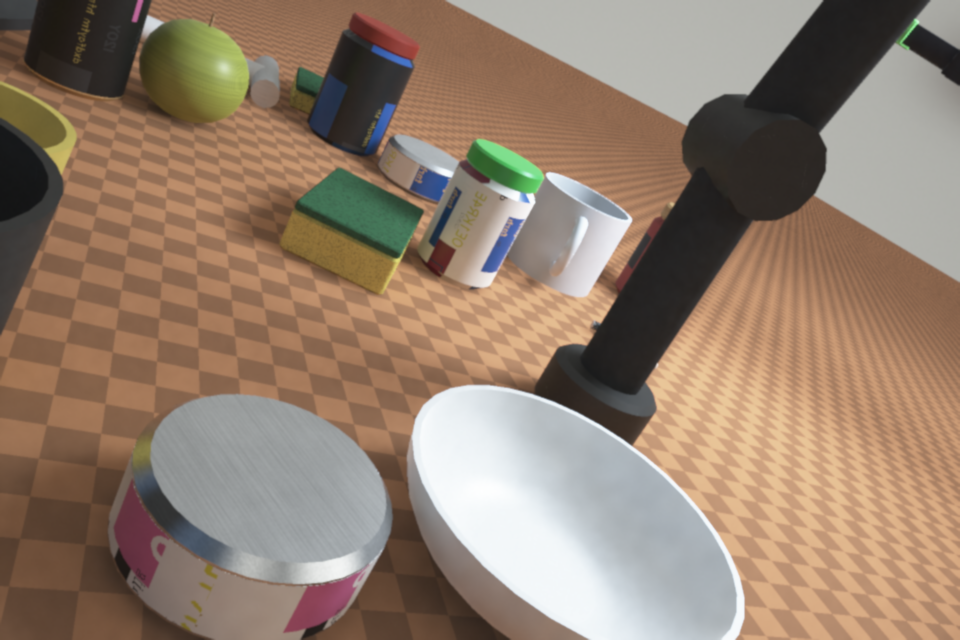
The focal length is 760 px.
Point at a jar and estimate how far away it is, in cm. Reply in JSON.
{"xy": [362, 86], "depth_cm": 70.1}
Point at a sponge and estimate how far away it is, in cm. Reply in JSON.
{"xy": [352, 229], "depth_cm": 46.7}
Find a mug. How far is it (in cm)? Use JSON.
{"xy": [558, 227], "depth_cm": 65.1}
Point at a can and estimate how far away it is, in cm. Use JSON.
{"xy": [417, 167], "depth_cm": 69.9}
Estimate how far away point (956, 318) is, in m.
2.33
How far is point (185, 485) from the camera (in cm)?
22.1
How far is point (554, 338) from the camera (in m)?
0.57
